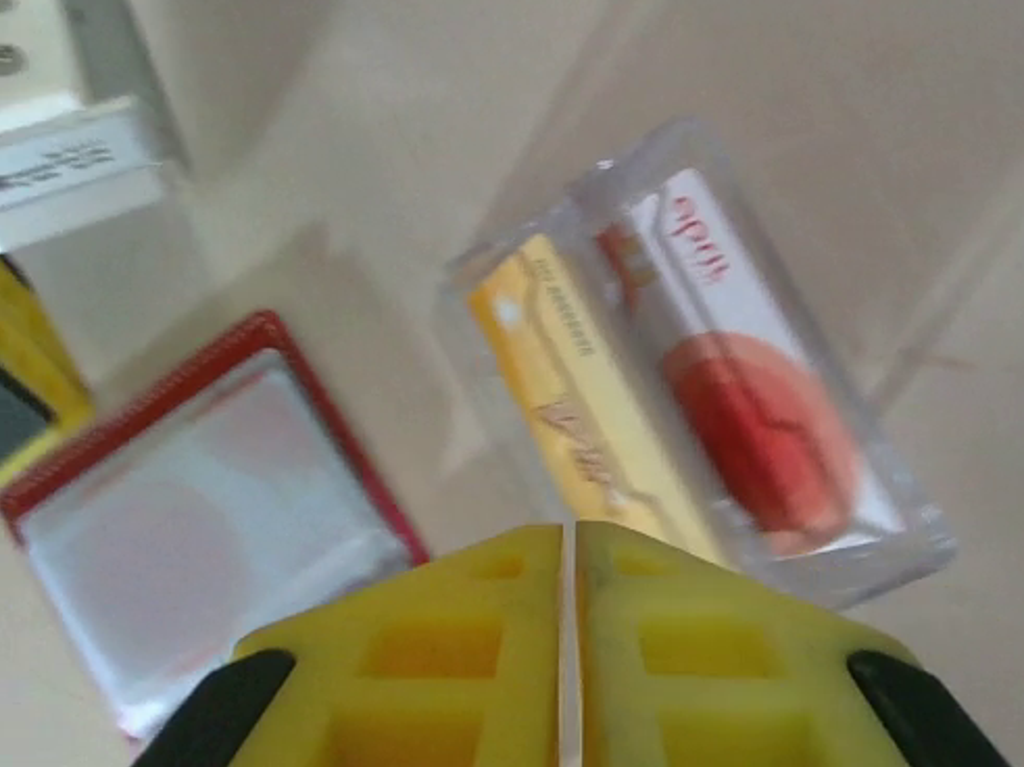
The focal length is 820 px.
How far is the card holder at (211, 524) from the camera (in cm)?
23.5
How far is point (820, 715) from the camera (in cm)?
5.6
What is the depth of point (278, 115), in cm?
24.5
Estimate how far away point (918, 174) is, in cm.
22.2
